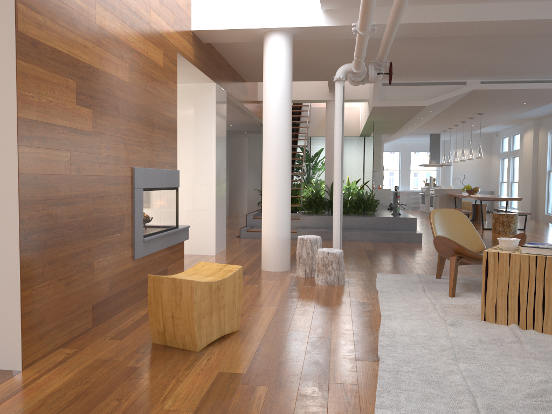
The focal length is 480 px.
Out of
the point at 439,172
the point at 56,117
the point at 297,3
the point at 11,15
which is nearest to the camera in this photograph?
the point at 11,15

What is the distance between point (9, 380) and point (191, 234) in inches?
161

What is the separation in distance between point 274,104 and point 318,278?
194cm

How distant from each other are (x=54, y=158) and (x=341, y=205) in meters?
3.35

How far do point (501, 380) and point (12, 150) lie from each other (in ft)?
8.99

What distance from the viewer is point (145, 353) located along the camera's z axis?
275 cm

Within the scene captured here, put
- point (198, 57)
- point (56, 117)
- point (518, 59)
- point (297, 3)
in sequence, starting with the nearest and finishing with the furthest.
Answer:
1. point (56, 117)
2. point (297, 3)
3. point (198, 57)
4. point (518, 59)

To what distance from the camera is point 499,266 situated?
3332 millimetres

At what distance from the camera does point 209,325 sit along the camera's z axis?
2.88 meters

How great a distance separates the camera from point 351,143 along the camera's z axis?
13520 millimetres

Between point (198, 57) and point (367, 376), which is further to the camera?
point (198, 57)

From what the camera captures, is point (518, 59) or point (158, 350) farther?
point (518, 59)

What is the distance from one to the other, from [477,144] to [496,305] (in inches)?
583

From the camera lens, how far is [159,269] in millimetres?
4387

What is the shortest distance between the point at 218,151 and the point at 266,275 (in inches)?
84.0

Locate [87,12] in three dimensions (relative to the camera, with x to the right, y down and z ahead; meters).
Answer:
(-1.21, -1.24, 3.06)

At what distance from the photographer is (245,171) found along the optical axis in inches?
555

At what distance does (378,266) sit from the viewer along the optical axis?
223 inches

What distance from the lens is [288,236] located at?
5336mm

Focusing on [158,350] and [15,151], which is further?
[158,350]

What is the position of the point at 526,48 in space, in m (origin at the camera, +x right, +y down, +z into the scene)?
(3.18, -2.01, 6.06)

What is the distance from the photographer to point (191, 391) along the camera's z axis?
2263 mm

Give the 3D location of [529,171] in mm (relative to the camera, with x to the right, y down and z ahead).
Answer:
(6939, -966, 13078)
